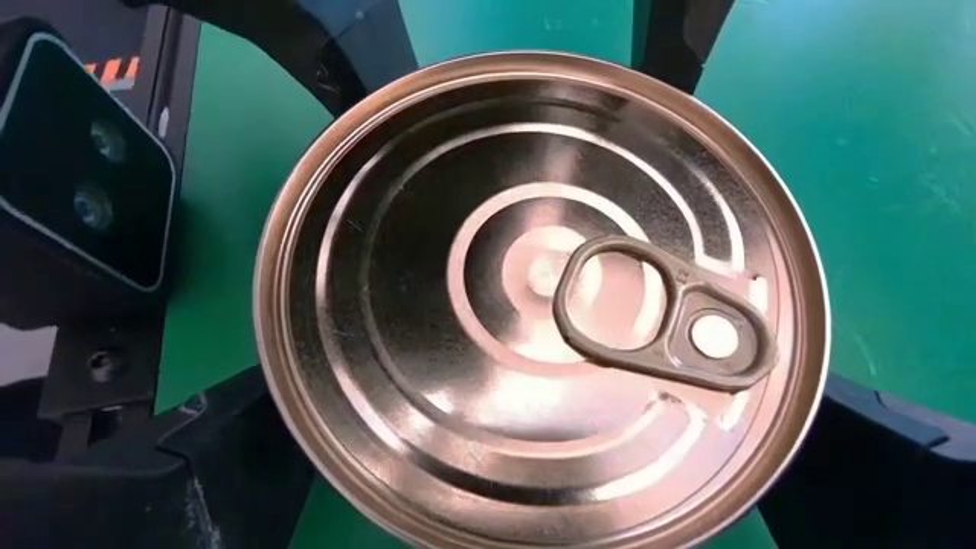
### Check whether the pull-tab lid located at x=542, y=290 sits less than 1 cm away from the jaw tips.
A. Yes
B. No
B

